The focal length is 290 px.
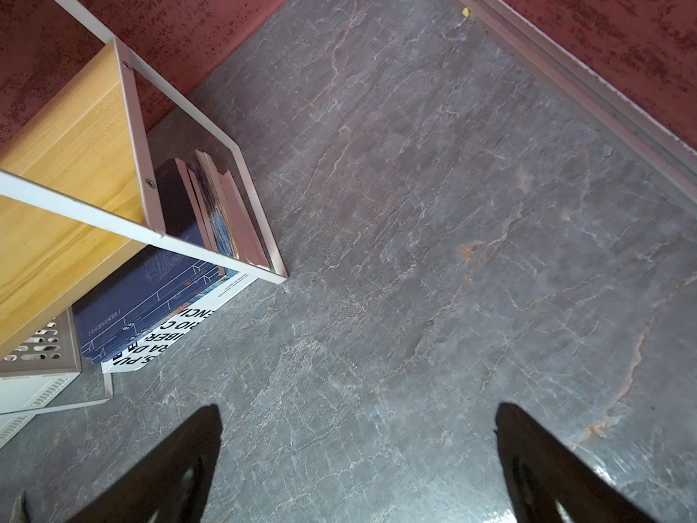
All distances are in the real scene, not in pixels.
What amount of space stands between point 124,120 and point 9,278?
0.146 metres

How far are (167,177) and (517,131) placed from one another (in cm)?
36.5

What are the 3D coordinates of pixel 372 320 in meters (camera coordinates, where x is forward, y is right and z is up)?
(0.287, 0.023, -0.054)

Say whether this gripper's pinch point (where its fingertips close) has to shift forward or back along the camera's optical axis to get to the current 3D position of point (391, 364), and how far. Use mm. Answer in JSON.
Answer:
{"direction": "forward", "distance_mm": 176}

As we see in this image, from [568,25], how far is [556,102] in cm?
11.1

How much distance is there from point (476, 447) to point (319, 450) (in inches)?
5.46

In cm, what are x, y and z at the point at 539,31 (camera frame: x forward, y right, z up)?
(34.0, 22.7, 25.5)

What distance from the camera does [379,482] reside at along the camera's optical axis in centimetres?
25.4

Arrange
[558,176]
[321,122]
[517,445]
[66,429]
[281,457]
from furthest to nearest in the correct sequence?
[66,429]
[321,122]
[281,457]
[558,176]
[517,445]

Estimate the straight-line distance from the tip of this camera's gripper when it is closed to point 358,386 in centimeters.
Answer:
19.2

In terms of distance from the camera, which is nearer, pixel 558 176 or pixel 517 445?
pixel 517 445

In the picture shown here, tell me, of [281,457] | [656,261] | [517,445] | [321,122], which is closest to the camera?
[517,445]

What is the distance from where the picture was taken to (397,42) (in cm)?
34.8

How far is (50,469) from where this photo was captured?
0.403 meters

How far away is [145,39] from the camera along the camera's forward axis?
0.427 meters

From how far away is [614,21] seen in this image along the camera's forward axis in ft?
0.856

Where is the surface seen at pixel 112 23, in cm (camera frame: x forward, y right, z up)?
(39.9, -32.2, 30.2)

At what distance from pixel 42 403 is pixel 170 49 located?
518mm

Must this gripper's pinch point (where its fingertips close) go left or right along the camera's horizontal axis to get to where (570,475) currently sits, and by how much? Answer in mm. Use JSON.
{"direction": "right", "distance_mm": 45}

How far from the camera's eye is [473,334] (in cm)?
25.3

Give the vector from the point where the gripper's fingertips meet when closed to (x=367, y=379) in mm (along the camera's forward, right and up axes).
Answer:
(181, 15, -54)

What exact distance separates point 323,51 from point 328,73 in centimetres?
3.7

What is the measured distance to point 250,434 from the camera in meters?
0.308

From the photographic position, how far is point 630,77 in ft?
0.909

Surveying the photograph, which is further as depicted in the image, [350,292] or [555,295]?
[350,292]

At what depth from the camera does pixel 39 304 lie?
0.209 m

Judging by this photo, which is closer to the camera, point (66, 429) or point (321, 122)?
point (321, 122)
